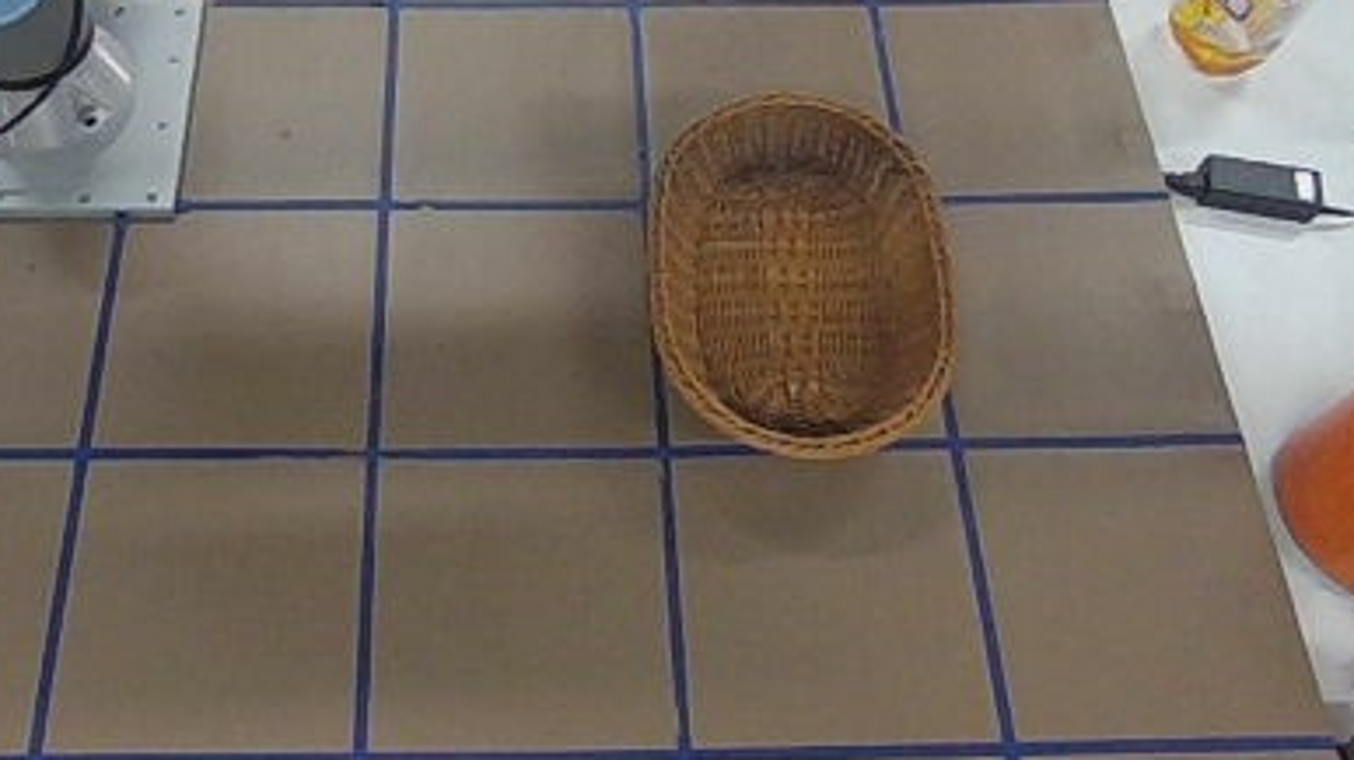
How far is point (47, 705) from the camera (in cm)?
96.6
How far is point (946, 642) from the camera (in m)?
0.982
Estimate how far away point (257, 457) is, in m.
1.063
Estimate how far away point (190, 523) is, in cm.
103.4
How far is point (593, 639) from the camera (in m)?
0.989
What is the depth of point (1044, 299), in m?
1.127
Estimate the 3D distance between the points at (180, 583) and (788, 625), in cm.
47.6
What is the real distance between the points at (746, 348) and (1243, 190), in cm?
56.0
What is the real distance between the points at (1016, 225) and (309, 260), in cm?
63.9
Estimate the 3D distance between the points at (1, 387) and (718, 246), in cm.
63.2
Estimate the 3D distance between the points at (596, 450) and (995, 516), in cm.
32.4
